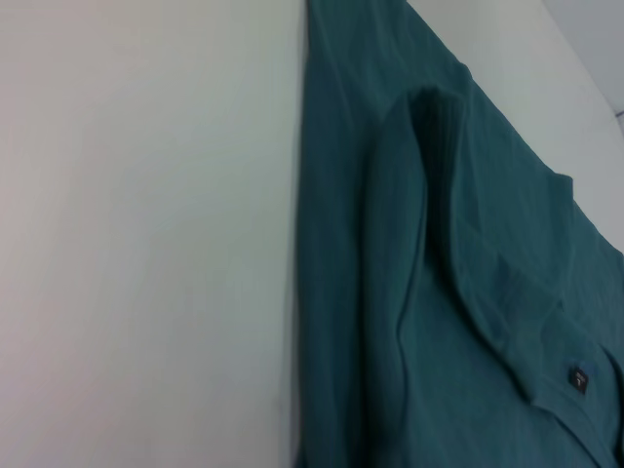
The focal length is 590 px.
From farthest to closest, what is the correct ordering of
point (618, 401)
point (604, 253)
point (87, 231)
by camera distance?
1. point (604, 253)
2. point (618, 401)
3. point (87, 231)

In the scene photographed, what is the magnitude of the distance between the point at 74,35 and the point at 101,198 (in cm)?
5.7

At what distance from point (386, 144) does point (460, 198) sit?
99 millimetres

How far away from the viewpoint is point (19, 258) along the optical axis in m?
0.151

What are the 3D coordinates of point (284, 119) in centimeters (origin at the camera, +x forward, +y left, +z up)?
(26.7, 0.9, 5.3)

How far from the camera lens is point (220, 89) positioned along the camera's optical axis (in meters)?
0.240

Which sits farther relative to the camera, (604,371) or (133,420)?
(604,371)

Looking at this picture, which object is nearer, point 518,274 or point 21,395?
point 21,395

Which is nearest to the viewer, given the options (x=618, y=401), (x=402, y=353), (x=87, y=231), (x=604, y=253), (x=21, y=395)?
(x=21, y=395)

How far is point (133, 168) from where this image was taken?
0.624 ft

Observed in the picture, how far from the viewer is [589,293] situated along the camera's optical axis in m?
0.526

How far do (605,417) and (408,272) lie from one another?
9.44 inches

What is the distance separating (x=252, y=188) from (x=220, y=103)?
3.7 cm

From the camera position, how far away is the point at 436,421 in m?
0.261

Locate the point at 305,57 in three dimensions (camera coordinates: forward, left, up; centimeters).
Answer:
(30.3, 0.0, 9.2)

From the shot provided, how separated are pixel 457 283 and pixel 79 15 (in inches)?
8.32

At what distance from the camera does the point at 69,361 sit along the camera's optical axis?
0.152 meters

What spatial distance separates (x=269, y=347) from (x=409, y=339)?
7.9cm

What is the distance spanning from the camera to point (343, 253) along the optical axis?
0.256 meters

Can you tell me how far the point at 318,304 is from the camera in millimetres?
232

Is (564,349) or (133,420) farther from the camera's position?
(564,349)

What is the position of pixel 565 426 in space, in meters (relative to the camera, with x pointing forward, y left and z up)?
(0.364, -0.158, -0.115)

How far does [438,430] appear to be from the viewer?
26.0 centimetres
